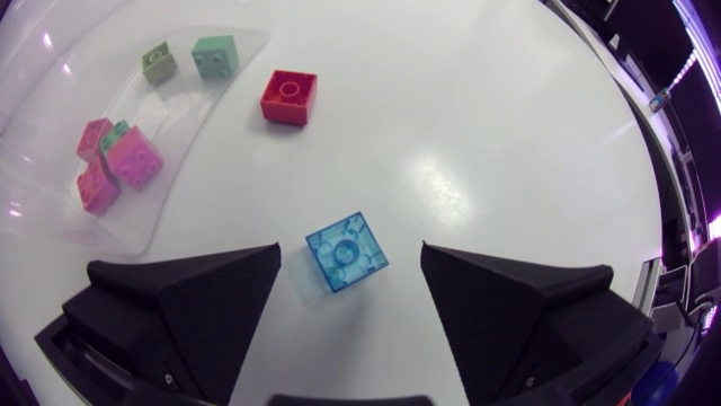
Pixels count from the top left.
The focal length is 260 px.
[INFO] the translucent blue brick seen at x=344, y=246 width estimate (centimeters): 3.0
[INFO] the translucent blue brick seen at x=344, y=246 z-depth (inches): 4.9
